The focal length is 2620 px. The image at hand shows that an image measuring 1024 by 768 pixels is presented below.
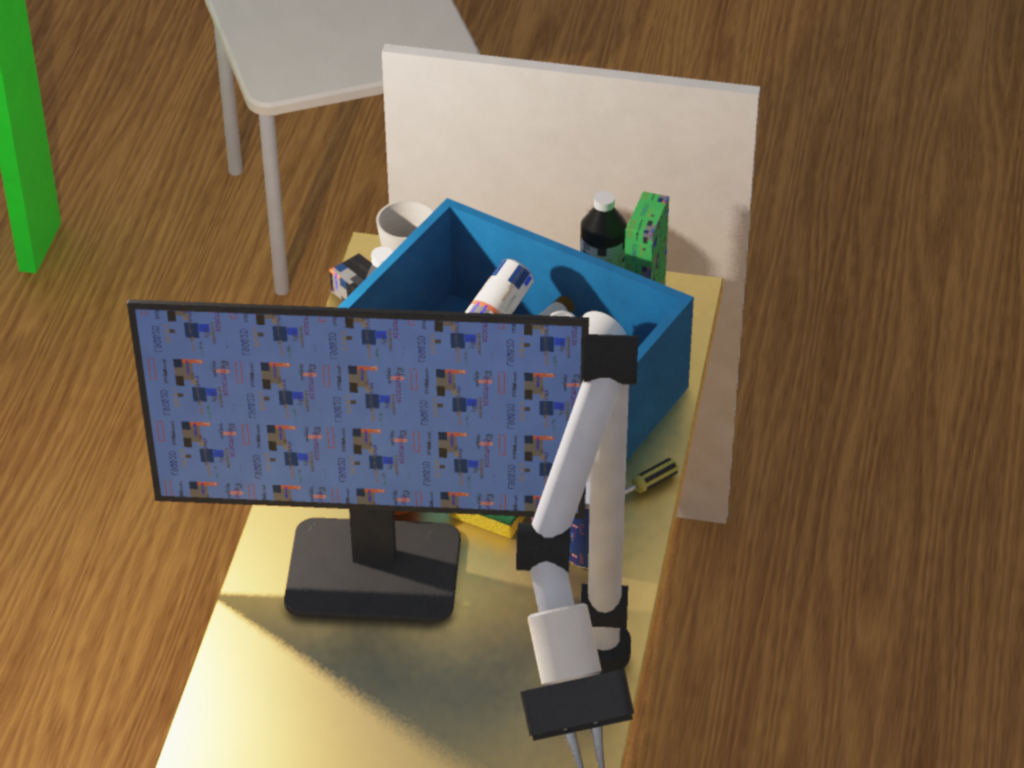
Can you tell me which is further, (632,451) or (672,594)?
(672,594)

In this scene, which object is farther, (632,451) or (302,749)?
(632,451)

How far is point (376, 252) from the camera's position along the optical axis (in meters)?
3.668

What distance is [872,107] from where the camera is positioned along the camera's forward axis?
5.419 m

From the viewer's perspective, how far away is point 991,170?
5268 millimetres

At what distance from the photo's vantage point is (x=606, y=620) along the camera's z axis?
10.600ft

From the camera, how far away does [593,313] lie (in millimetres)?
3577

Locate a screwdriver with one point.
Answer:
(653, 476)

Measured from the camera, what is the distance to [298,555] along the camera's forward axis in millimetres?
3432

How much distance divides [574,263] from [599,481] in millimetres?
677

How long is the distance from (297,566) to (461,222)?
586 mm

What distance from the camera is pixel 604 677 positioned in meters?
2.860

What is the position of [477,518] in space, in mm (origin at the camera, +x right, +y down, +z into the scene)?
(-46, 178, 3468)

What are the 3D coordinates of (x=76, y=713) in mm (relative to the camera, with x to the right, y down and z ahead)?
(-710, 537, 4269)

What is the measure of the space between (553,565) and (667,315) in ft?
2.392

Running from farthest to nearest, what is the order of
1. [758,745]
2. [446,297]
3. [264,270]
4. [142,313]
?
[264,270] > [758,745] > [446,297] > [142,313]

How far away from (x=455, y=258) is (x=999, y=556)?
50.41 inches

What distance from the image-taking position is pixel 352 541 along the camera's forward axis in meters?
3.395
